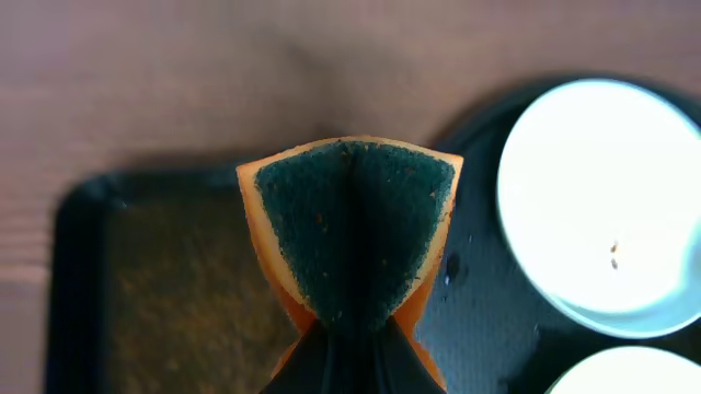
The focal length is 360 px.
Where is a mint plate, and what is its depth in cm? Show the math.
Location: (597, 203)
Edge pixels: (598, 80), (598, 331)
Size in pixels = 331 - 80 = 251 px
Actual size ≈ 18.7 cm
Distance from the camera = focal length · actual size / size in pixels = 360 · 18.7 / 251 = 26.8 cm
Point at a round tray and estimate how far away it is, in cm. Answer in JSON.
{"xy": [481, 296], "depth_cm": 24.8}
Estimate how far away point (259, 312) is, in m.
0.23
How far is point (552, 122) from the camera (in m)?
0.27
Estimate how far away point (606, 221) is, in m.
0.27
